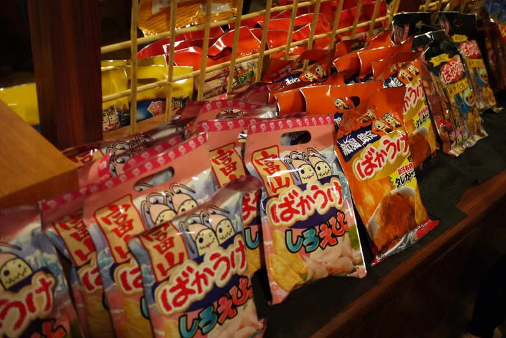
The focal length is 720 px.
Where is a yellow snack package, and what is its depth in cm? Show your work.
Position in the image: (160, 93)
Endpoints: (125, 116), (192, 70)
Size in pixels = √((192 − 125)² + (116 − 70)²) = 81 px
Actual size ≈ 15.4 cm
Depth = focal length × actual size ÷ size in pixels = 720 × 15.4 ÷ 81 = 136.9 cm
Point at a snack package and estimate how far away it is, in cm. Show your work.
Position in the image: (303, 204)
Endpoints: (287, 118), (317, 279)
Size in pixels = √((317 − 287)² + (279 − 118)²) = 164 px
Actual size ≈ 27.5 cm
Depth = focal length × actual size ÷ size in pixels = 720 × 27.5 ÷ 164 = 120.7 cm
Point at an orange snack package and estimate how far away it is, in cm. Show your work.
Position in the image: (382, 172)
Endpoints: (369, 98), (397, 251)
Size in pixels = √((397 − 369)² + (251 − 98)²) = 156 px
Actual size ≈ 28.7 cm
Depth = focal length × actual size ÷ size in pixels = 720 × 28.7 ÷ 156 = 132.5 cm
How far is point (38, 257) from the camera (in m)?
1.00
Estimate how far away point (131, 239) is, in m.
1.03
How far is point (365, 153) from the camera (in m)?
1.31
